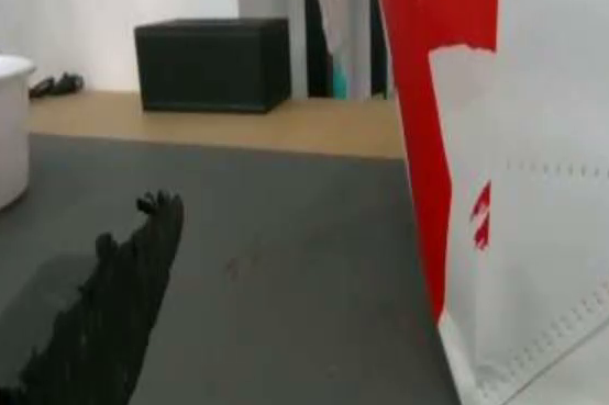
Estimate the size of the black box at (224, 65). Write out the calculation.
True span ≈ 22.4 cm
Endpoints: (139, 65), (289, 65)
Apparent span = 289 − 139 = 150 px
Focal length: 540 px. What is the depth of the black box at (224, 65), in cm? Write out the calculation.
Depth = focal length × true span ÷ apparent span = 540 × 22.4 ÷ 150 = 80.6 cm
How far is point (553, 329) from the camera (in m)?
0.243
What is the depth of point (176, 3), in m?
0.908
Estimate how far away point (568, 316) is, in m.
0.241
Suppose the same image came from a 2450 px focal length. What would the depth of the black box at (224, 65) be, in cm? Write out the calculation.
Depth = focal length × true span ÷ apparent span = 2450 × 22.4 ÷ 150 = 365.9 cm
